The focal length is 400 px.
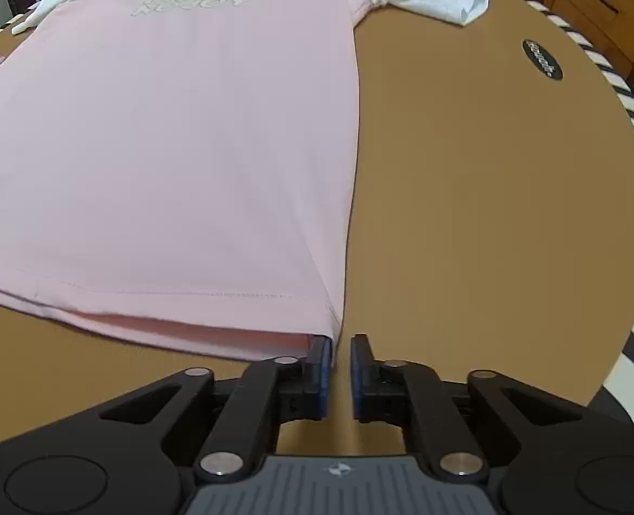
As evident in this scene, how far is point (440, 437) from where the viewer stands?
0.062 m

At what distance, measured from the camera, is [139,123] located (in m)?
0.248

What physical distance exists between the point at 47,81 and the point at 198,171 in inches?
9.01

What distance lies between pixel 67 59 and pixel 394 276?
1.219 feet

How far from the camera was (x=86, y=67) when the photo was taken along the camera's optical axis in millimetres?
297

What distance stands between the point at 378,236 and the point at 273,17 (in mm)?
257

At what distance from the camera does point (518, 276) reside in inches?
7.49

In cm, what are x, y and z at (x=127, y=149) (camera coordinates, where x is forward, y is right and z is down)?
(23.5, -12.3, -6.8)

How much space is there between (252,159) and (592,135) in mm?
261

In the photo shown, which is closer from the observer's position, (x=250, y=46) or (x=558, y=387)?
(x=558, y=387)

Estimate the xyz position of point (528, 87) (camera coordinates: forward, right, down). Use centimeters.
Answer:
(28.7, 17.7, -14.3)

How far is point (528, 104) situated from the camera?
27.3 cm

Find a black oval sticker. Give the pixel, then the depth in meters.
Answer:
(542, 59), 0.319 meters

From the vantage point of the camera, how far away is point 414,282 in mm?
189

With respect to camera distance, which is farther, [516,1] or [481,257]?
[516,1]

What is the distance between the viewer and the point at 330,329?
159 mm

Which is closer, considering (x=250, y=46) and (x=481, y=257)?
(x=481, y=257)

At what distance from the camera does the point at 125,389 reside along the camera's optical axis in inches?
6.25

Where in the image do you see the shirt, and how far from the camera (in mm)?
(165, 139), 239 mm
